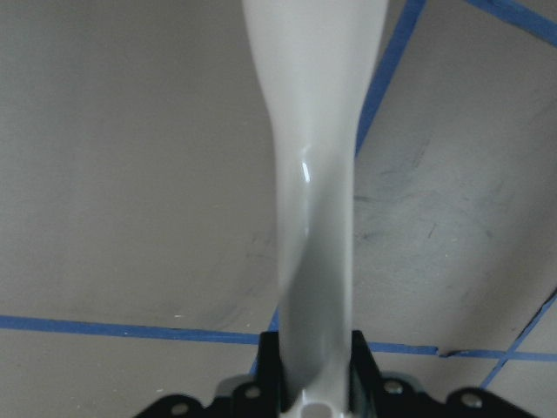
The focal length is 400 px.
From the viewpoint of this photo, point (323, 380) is 12.7 centimeters away.
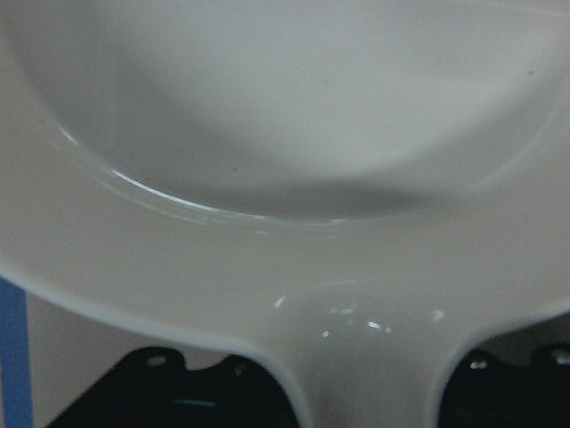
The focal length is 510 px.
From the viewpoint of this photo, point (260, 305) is 10.9 centimeters away.
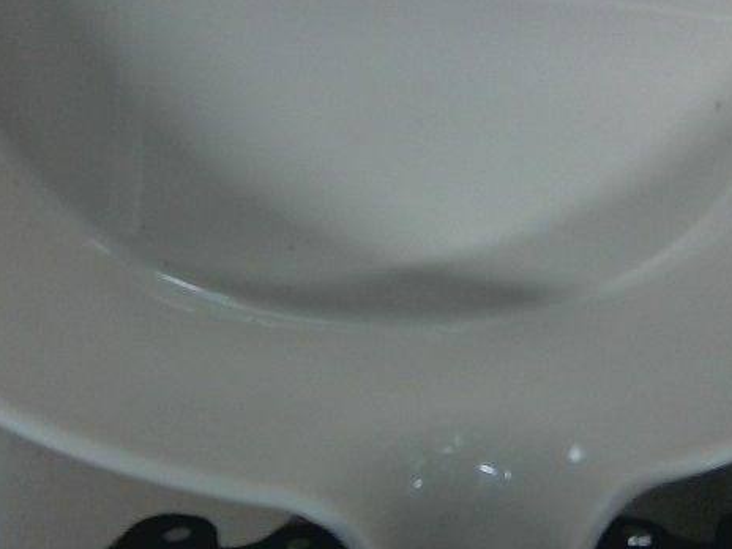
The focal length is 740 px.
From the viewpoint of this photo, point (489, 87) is 15.7 centimeters away.
